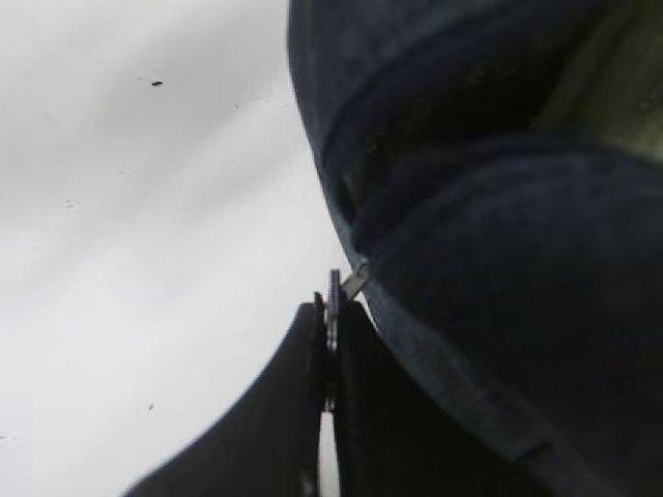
**Question:** Less than 0.16 meters between the lens and the point at (260,430)?
**Answer:** Yes

**Question:** For this image, determine the depth of the point at (214,475). Answer in meters. A rough figure will do. Answer in a sentence.
**Answer:** The camera sees the point at (214,475) at a depth of 0.06 meters.

**Question:** Estimate how far from the lens the point at (277,88) is. Answer in meters. A rough figure will do. Answer in a sentence.
**Answer:** In camera coordinates, the point at (277,88) has a depth of 0.30 meters.

